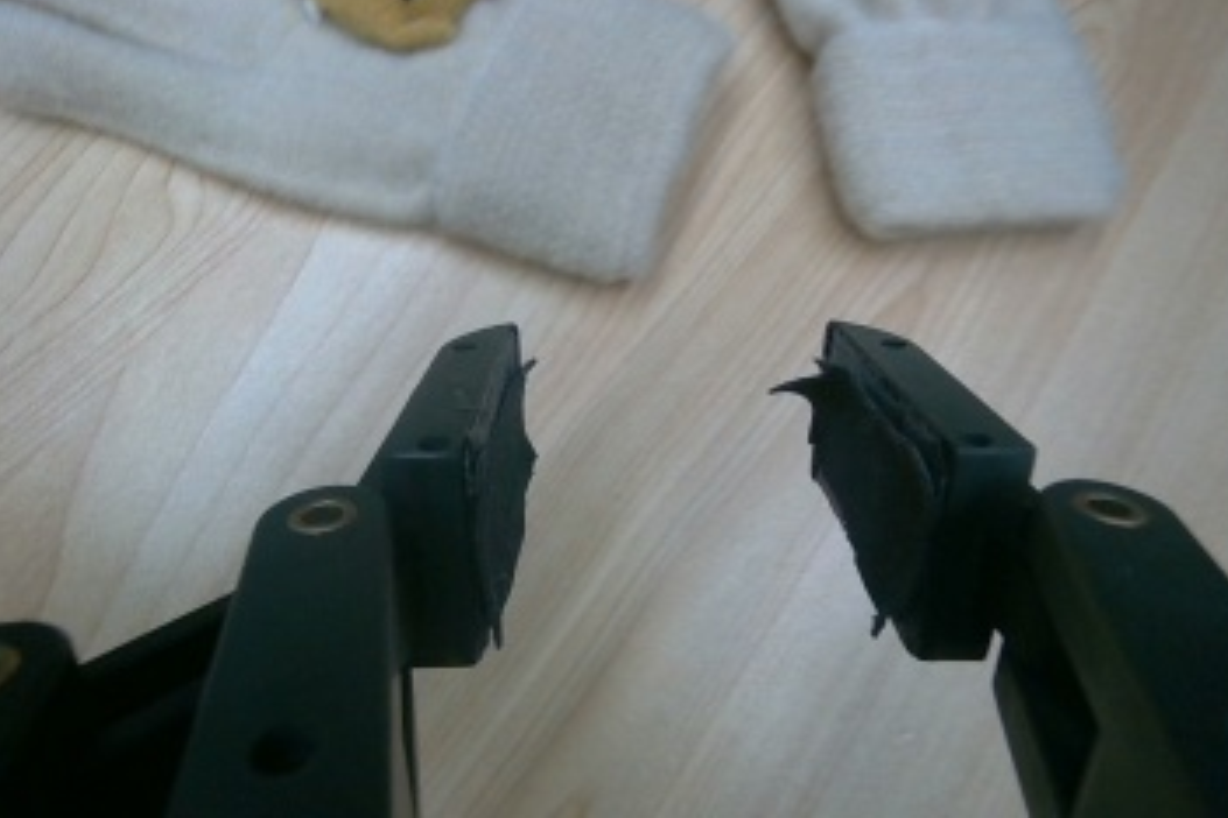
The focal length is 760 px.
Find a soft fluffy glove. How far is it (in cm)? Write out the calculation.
Pixel: (960, 110)
Endpoints: (816, 109), (1091, 87)
Apparent size = √((1091 − 816)² + (109 − 87)²) = 276 px
True size ≈ 6.6 cm
Depth = focal length × true size / apparent size = 760 × 6.6 / 276 = 18.2 cm
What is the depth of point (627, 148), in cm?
17.5
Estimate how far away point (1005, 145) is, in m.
0.18
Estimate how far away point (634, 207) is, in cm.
17.3
